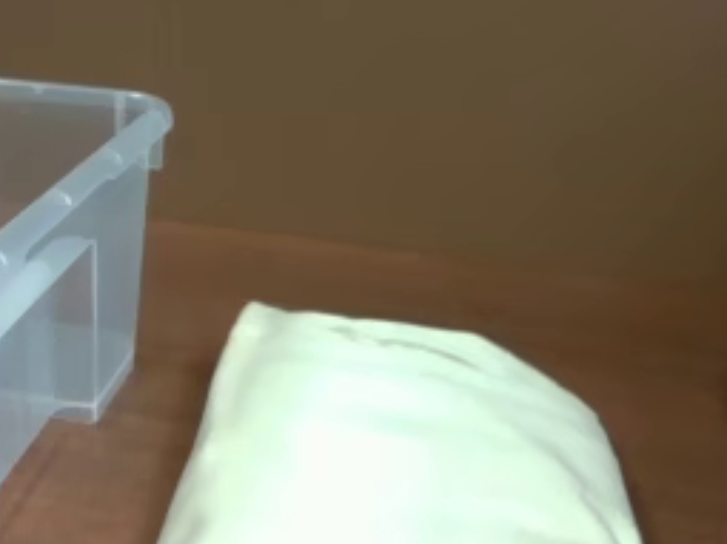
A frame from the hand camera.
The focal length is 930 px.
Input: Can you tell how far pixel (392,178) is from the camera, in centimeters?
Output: 61.7 cm or so.
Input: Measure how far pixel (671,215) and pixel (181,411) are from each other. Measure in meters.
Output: I'd say 0.347 m.
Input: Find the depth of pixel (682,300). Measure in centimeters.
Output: I'd say 60.0 cm.
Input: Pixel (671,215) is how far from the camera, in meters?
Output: I'd say 0.607 m.
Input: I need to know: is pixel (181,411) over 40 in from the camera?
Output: No
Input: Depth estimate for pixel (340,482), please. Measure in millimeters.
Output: 341 mm or so.
